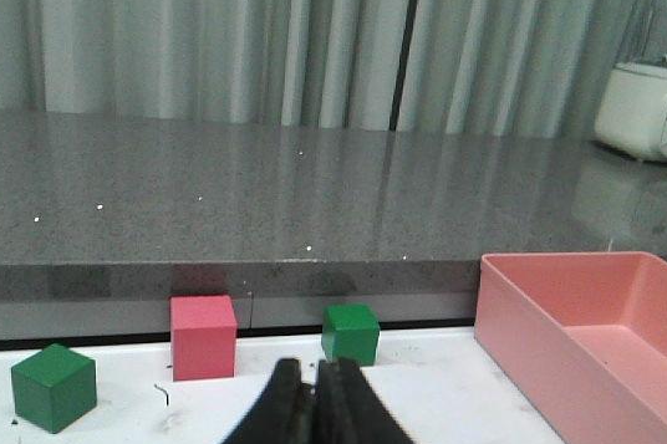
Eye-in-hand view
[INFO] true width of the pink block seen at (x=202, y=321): 59 mm
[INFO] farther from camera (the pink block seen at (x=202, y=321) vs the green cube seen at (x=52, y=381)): the pink block
